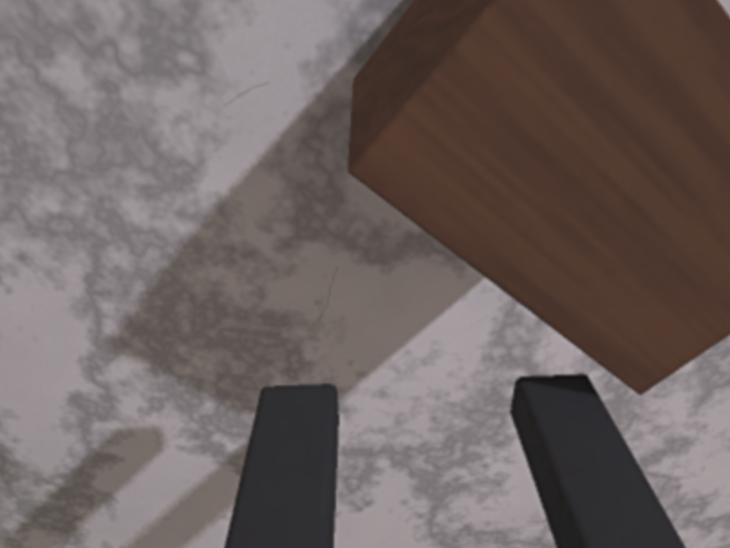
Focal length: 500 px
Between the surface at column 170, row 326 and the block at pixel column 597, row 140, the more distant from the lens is the surface at column 170, row 326.
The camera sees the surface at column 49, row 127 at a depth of 115 millimeters.
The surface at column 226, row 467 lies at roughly 179 millimeters from the camera.
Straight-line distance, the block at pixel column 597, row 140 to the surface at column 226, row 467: 165 millimeters.
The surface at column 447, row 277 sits 137 millimeters from the camera.
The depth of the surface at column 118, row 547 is 204 millimeters.
